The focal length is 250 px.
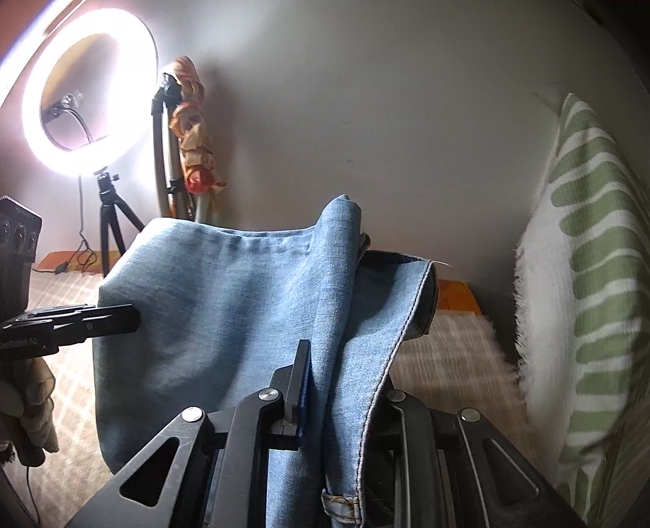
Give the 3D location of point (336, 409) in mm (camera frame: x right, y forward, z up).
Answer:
(4, 90, -51)

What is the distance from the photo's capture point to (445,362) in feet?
0.942

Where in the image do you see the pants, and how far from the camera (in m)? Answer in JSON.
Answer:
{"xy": [228, 309], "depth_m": 0.161}

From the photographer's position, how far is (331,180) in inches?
13.16

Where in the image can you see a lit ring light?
(89, 94)

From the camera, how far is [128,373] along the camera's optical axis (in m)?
0.128

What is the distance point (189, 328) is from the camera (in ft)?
0.491

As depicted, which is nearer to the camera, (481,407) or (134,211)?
(481,407)

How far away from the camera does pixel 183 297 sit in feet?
0.532

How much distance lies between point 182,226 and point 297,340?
0.151 m

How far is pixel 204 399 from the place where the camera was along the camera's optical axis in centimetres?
12.4

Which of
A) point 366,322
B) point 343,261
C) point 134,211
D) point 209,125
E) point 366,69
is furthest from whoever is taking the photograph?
point 134,211

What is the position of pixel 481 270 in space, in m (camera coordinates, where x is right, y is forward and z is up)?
(0.295, 0.410, 0.019)

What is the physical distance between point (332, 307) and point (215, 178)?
24.8cm

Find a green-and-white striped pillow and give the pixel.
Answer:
[581,284]

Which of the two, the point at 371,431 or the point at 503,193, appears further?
the point at 503,193

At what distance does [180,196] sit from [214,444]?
0.320 m

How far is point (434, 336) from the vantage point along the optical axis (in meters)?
0.319

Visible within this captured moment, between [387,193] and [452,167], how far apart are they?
0.353 ft

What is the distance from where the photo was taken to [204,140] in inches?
9.49
